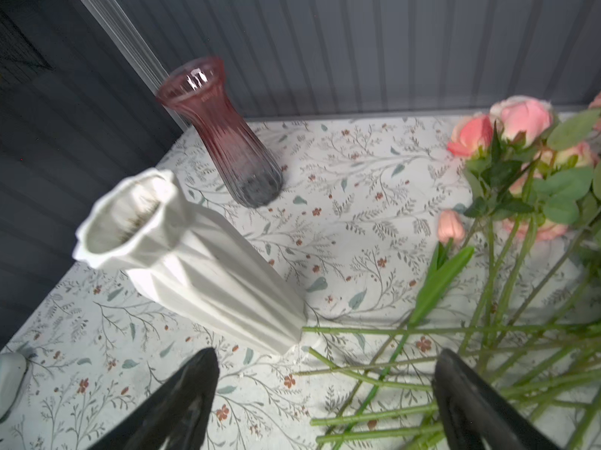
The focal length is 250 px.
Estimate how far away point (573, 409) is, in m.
0.23
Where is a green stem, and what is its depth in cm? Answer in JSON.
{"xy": [427, 408], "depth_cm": 24.7}
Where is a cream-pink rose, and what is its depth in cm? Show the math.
Pixel: (472, 133)
Endpoints: (464, 121), (474, 155)
Span in pixels = sqrt((474 - 464)**2 + (155 - 121)**2) = 35 px
True span ~ 5.0 cm
Depth = focal length * true span / span in pixels = 250 * 5.0 / 35 = 35.7 cm
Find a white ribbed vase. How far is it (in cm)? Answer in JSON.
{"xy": [189, 263], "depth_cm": 17.3}
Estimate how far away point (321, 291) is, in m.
0.35
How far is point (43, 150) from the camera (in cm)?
52.2
